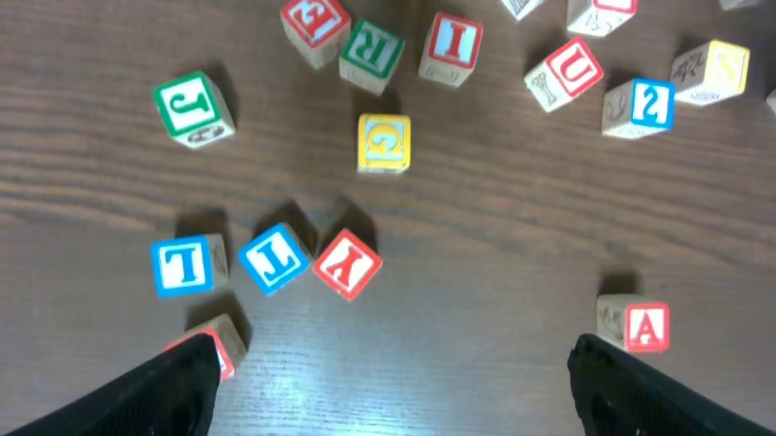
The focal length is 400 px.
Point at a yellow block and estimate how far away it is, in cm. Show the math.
Pixel: (383, 128)
Endpoints: (384, 115), (384, 172)
Apparent size = 172 − 115 = 57 px
Real size ≈ 3.3 cm
Distance = focal length × real size ÷ apparent size = 400 × 3.3 ÷ 57 = 23.2 cm
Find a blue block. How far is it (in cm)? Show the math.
Pixel: (273, 258)
Endpoints: (251, 276), (298, 242)
Apparent size = √((298 − 251)² + (276 − 242)²) = 58 px
Real size ≈ 3.2 cm
Distance = focal length × real size ÷ apparent size = 400 × 3.2 ÷ 58 = 22.1 cm
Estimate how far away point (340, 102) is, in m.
0.256
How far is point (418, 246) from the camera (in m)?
0.261
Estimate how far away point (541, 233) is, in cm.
27.1
